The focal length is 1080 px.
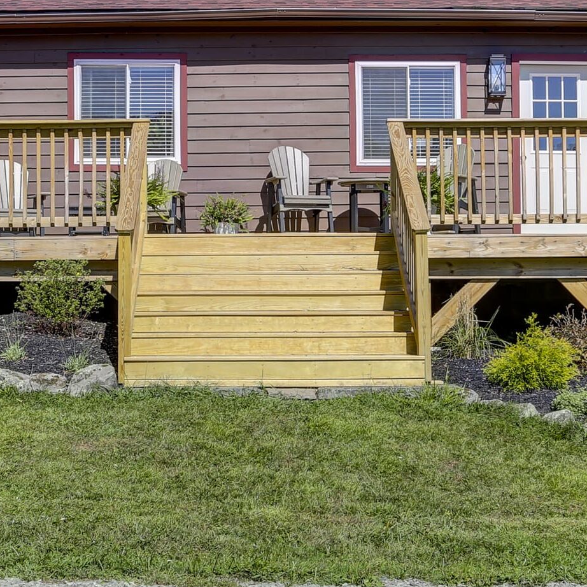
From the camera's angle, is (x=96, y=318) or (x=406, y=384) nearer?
(x=406, y=384)

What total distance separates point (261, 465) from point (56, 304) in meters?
3.25

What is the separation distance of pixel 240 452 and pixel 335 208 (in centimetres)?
605

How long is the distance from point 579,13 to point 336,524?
835 cm

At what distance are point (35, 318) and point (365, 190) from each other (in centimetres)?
455

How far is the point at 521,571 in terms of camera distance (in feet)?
17.0

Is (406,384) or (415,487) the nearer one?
(415,487)

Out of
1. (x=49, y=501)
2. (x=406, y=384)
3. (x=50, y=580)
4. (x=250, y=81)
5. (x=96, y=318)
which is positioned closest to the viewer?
(x=50, y=580)

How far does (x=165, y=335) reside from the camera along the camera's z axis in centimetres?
894

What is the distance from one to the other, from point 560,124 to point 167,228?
4717 millimetres

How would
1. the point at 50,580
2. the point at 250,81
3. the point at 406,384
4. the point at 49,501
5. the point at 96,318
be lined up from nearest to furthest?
the point at 50,580
the point at 49,501
the point at 406,384
the point at 96,318
the point at 250,81

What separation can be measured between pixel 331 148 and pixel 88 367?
5117 mm

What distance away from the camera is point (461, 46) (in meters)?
12.7

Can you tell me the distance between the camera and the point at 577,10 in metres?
12.2

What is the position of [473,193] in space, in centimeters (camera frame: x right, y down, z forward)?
(167, -93, 999)

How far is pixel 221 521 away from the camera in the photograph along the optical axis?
229 inches

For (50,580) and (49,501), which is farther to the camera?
(49,501)

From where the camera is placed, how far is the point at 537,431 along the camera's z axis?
7563 mm

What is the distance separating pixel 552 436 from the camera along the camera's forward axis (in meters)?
7.51

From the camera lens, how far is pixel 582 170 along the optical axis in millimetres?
9650

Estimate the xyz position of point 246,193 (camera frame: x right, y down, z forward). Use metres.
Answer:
(-0.56, -1.18, 12.70)

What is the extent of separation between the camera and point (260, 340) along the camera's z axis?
29.0 feet

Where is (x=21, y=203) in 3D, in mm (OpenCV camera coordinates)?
(-2505, -833, 9883)
